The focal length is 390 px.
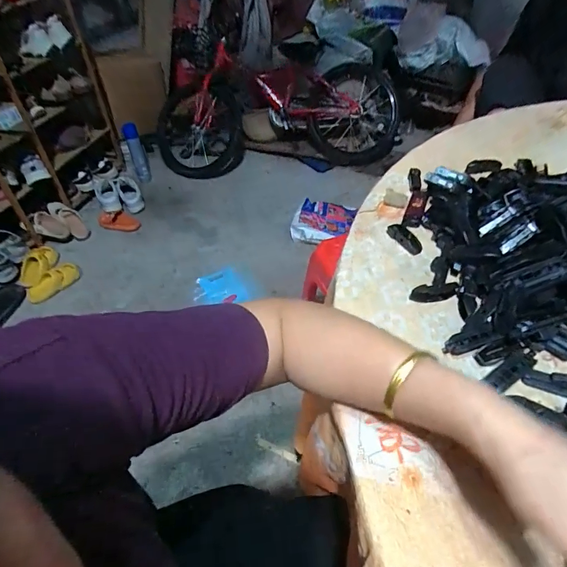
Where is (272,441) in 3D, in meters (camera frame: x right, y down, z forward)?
(-0.029, 0.423, 1.043)

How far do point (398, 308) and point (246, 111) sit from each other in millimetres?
1605

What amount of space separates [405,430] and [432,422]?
0.062m

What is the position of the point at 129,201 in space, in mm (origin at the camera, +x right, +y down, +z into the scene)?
(-606, -322, 1538)

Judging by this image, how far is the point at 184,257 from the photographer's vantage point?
4.810ft

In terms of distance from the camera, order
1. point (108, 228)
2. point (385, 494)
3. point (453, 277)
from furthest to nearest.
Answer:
point (108, 228), point (453, 277), point (385, 494)

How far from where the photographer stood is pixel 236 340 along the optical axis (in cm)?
32.5

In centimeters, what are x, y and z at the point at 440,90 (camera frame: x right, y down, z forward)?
(91.0, -111.9, 226.5)

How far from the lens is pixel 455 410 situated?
0.251 m

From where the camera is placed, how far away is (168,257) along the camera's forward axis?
1.474 m

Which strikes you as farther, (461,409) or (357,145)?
(357,145)

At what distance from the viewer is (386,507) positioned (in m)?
0.289

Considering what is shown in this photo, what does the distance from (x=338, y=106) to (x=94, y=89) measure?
3.467 feet

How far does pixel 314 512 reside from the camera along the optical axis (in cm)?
50.6

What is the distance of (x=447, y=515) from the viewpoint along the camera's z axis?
283 mm

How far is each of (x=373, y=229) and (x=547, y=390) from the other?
0.833 feet

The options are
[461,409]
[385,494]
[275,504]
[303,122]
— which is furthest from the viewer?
[303,122]

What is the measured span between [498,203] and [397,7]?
230.0 cm

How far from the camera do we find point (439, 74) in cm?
219.9

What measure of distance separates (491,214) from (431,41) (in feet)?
6.823

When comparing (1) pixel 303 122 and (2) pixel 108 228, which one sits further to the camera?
(1) pixel 303 122

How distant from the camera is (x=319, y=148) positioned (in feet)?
6.523

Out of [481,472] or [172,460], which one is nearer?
[481,472]
